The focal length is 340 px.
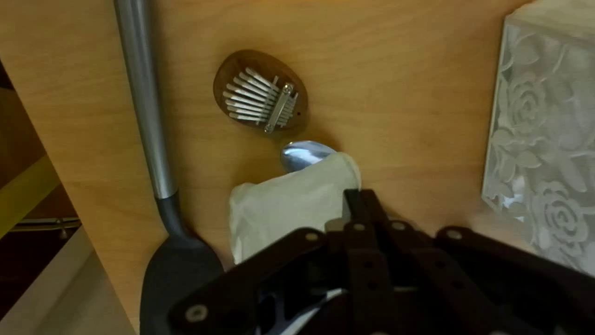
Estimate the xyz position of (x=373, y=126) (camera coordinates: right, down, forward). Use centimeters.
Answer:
(6.2, -3.3, 28.0)

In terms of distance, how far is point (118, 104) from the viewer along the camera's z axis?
269mm

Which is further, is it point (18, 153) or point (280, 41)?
point (18, 153)

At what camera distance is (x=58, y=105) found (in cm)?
26.9

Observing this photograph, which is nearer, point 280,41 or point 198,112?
point 280,41

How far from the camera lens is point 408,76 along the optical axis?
0.258 m

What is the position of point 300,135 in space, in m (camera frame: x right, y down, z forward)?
(0.003, -0.026, 0.284)

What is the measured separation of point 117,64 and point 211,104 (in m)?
0.072

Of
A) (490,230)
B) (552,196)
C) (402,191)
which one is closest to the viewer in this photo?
(552,196)

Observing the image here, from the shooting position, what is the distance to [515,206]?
260 millimetres

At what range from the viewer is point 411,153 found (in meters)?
0.293

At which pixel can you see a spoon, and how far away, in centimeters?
[300,154], 26.4 centimeters

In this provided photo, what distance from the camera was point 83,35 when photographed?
242 millimetres

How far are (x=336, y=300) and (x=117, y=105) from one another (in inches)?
9.74

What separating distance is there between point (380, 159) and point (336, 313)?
223mm

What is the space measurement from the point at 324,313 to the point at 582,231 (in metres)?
0.187

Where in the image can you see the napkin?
(288, 205)

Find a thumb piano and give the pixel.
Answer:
(260, 91)

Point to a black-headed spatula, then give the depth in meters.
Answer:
(181, 275), 0.342 meters

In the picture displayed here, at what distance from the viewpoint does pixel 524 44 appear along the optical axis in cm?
21.7

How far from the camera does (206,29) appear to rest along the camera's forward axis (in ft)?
0.787
